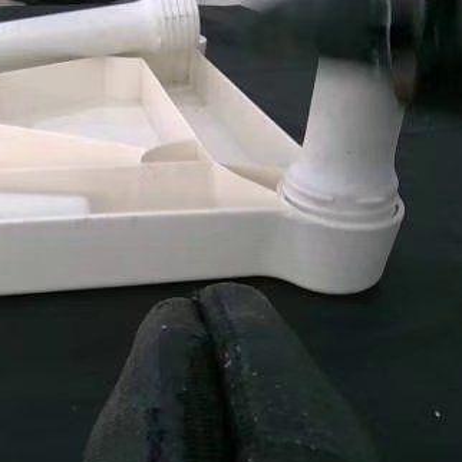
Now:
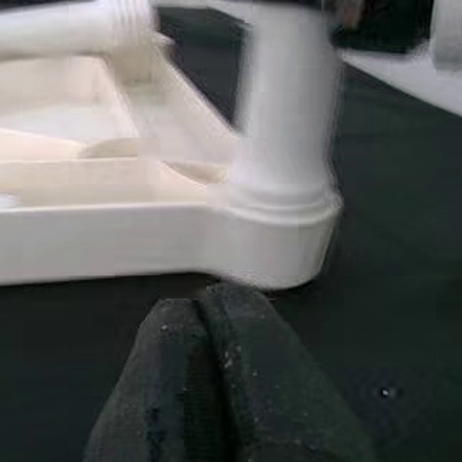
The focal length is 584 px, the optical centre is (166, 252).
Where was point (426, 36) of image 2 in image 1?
moved
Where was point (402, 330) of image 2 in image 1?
out of view
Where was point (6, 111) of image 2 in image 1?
[50, 113]
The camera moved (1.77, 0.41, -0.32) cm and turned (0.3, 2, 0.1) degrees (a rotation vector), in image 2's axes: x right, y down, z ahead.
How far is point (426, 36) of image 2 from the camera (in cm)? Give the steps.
Match in image 1: it moved, so can't triangulate
Estimated depth ~ 18.5 cm
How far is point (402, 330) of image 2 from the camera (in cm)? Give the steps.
Match in image 1: out of view, so can't triangulate
Estimated depth ~ 24.3 cm
